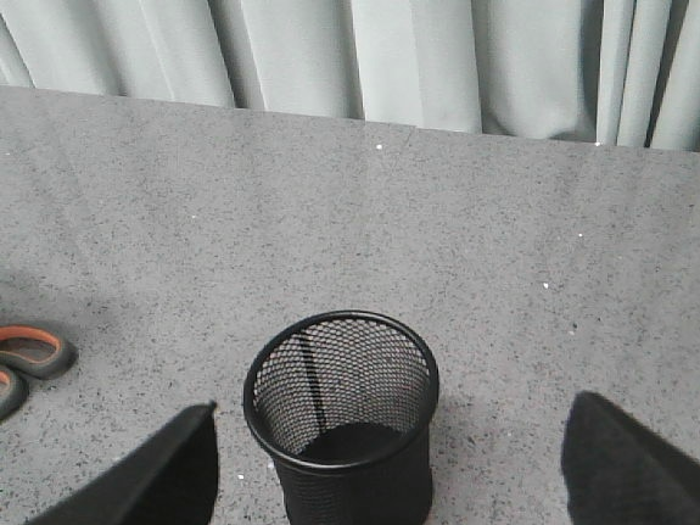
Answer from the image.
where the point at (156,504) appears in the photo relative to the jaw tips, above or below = below
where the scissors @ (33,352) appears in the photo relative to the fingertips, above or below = above
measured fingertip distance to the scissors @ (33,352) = 392 millimeters
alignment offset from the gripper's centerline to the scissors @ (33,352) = 247 millimeters to the left, then 123 millimeters down
